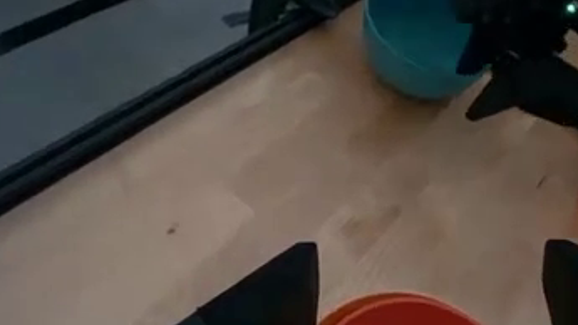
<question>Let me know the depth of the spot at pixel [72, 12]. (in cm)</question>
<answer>170.9 centimeters</answer>
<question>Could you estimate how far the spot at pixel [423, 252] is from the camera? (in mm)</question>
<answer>458 millimeters</answer>
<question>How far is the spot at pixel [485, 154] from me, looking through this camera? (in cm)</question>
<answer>54.0 centimeters</answer>
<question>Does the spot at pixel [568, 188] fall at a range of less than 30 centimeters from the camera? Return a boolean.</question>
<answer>false</answer>
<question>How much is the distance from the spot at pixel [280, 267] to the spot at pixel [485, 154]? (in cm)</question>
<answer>49.3 centimeters</answer>
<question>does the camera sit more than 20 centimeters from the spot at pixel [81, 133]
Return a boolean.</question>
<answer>true</answer>
